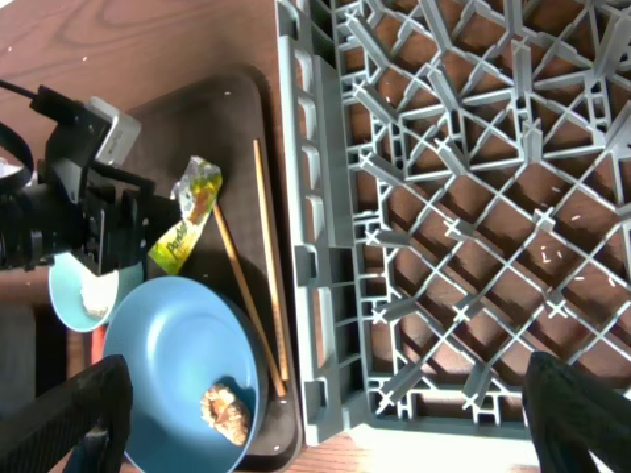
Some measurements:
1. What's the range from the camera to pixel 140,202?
353 millimeters
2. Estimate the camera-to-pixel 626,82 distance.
285 millimeters
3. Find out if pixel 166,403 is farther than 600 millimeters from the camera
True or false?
false
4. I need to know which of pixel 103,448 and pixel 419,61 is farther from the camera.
pixel 419,61
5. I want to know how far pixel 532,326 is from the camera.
319 millimeters
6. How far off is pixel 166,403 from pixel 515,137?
436 millimeters
